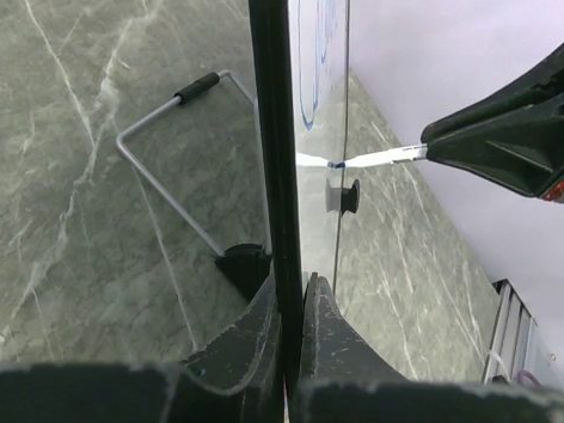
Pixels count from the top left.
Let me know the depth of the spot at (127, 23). Approximately 371 mm
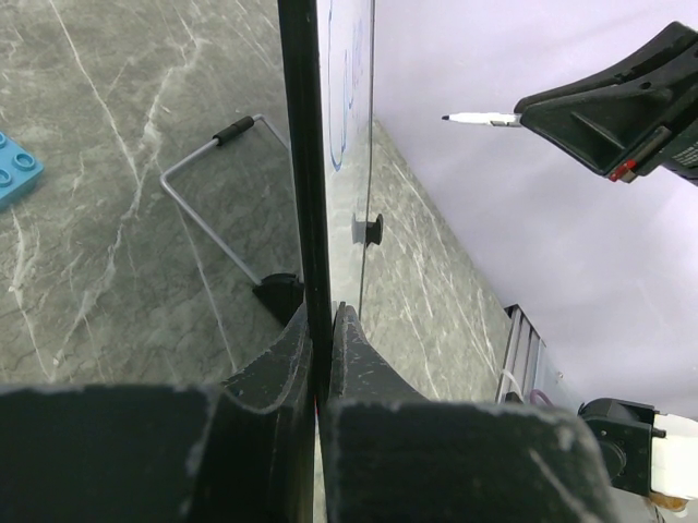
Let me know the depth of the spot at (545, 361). Approximately 683 mm
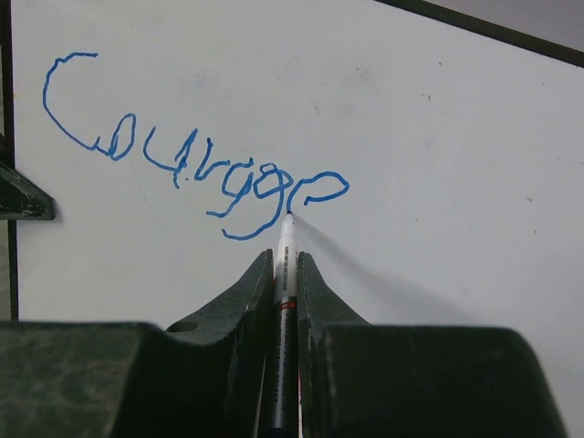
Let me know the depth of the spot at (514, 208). Approximately 185 mm
